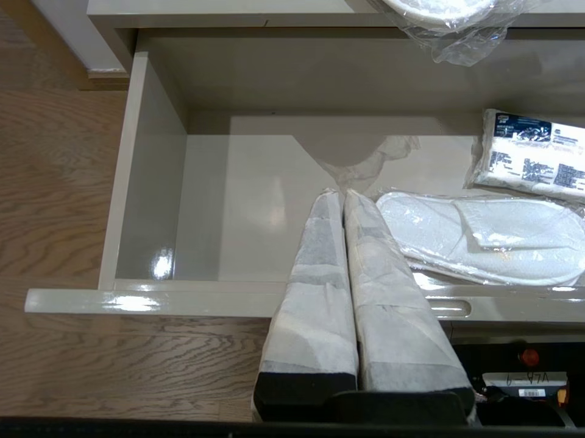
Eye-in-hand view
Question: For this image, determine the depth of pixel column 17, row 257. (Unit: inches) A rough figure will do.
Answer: Looks like 38 in.

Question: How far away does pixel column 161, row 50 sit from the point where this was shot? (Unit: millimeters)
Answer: The camera is 446 mm from pixel column 161, row 50.

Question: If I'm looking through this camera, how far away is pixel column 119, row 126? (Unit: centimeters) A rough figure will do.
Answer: Somewhere near 105 cm.

